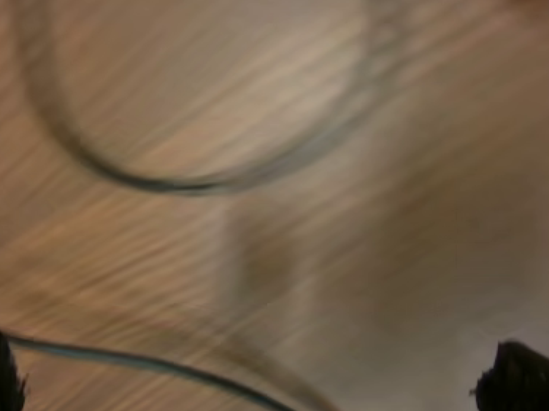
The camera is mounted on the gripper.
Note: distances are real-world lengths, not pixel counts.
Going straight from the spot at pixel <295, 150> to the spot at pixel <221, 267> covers 5.9 centimeters.
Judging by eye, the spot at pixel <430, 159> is 18.2 centimeters from the camera.
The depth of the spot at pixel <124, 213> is 20.8 centimeters.
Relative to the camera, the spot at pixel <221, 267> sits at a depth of 20.3 centimeters.
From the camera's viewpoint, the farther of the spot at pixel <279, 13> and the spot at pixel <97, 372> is the spot at pixel <97, 372>.
